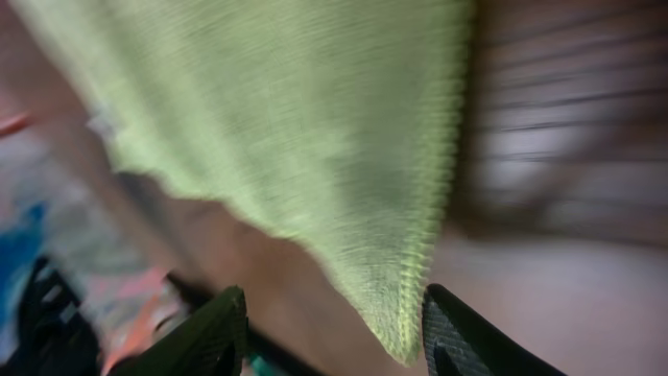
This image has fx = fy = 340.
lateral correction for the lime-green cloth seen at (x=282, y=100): left
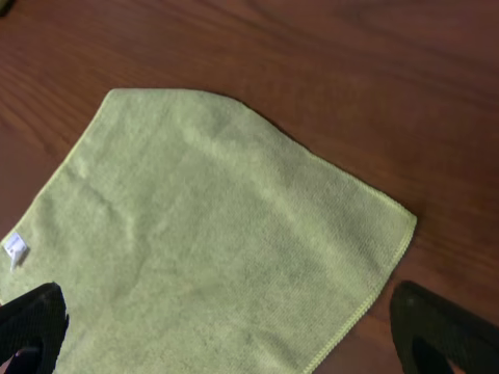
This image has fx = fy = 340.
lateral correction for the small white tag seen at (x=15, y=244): left
